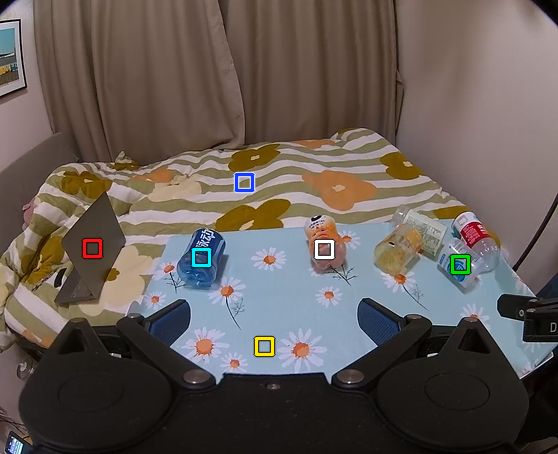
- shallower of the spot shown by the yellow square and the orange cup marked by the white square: the spot shown by the yellow square
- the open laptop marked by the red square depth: 63.8 centimetres
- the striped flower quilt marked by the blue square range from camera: 108.6 centimetres
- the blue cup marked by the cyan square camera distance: 39.3 centimetres
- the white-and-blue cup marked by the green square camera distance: 35.1 centimetres
